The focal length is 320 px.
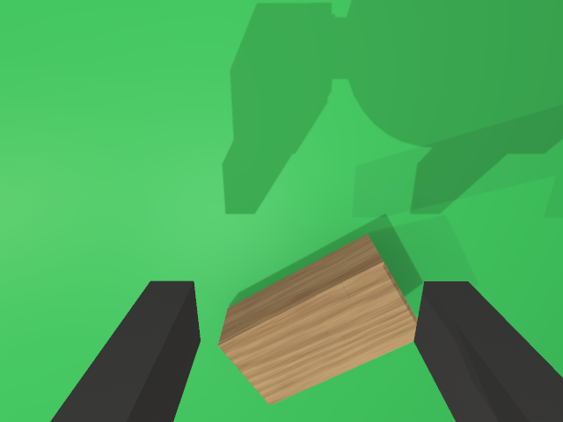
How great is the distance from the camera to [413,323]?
0.139m

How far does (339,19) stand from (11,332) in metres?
0.232

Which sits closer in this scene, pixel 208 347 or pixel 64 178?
pixel 64 178

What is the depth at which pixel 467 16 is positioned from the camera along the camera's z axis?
124 millimetres

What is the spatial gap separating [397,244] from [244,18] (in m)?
0.122

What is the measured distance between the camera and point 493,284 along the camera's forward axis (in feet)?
0.545

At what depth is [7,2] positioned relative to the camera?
124mm

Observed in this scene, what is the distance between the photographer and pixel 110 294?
17.0cm

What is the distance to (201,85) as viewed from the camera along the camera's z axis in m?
0.134

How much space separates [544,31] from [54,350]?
0.933 feet

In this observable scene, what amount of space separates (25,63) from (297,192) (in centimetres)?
12.6

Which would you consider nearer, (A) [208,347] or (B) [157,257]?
(B) [157,257]

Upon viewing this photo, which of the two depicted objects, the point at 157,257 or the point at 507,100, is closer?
the point at 507,100

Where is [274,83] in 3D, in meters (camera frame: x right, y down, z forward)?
(-0.003, -0.053, 0.133)

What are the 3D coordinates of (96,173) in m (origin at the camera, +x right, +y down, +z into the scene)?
(-0.085, -0.017, 0.147)

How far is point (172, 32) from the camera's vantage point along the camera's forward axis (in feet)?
0.416

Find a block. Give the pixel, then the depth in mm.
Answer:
(318, 323), 139 mm

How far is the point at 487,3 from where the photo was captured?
123mm
